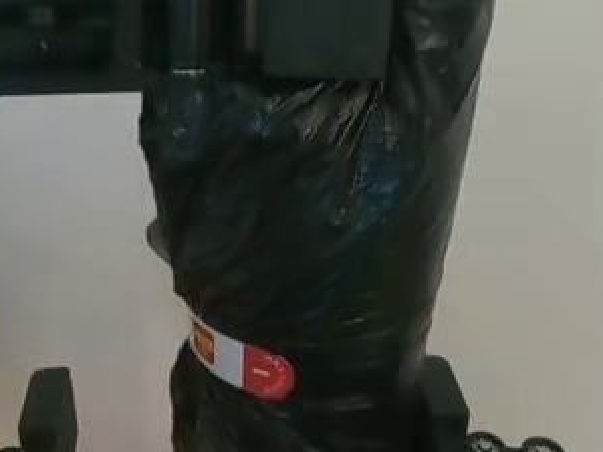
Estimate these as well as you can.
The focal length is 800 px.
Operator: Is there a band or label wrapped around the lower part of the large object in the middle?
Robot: Yes, a band or label is wrapped around its lower part.
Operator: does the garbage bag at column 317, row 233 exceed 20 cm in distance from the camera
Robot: no
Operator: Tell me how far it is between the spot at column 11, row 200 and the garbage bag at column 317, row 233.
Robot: The Euclidean distance from the spot at column 11, row 200 to the garbage bag at column 317, row 233 measures 24.8 cm.
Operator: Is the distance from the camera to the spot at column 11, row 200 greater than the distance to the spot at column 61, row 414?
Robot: yes
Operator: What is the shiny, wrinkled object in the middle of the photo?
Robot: A black plastic bag
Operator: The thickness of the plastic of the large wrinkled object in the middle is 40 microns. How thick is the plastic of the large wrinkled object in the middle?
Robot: The plastic is 40 microns thick.
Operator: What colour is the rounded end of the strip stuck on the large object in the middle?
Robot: The rounded end of the strip is red.
